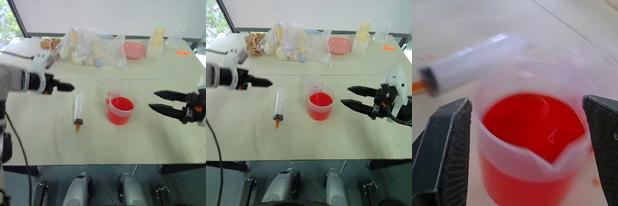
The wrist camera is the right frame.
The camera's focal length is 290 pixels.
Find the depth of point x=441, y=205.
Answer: 6.0 centimeters
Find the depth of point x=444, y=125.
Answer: 7.3 centimeters
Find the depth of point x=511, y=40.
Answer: 41.9 centimeters
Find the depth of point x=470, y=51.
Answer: 37.5 centimeters
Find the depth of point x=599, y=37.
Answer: 43.9 centimeters
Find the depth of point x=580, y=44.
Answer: 42.5 centimeters
